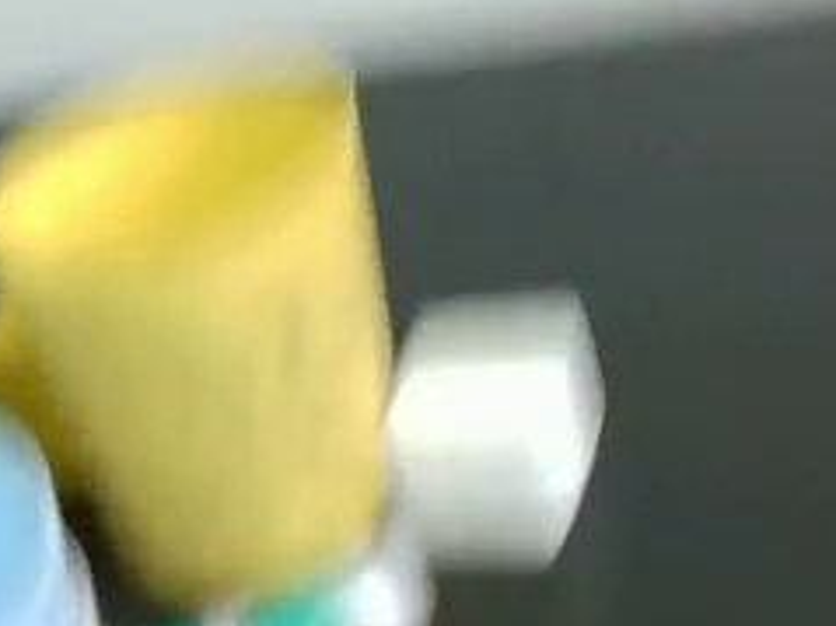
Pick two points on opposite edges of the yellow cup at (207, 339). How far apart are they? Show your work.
Real size: about 6.8 cm
Opposite edges: (41, 366), (387, 312)
Apparent size = sqrt((387 - 41)^2 + (366 - 312)^2) = 350 px
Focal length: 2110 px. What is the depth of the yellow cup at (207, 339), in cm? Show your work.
Distance from the camera = focal length * real size / apparent size = 2110 * 6.8 / 350 = 41.0 cm
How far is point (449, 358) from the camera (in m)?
0.43
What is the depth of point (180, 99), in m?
0.44
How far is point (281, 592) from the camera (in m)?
0.42
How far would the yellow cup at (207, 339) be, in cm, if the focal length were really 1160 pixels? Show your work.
Distance from the camera = focal length * real size / apparent size = 1160 * 6.8 / 350 = 22.5 cm
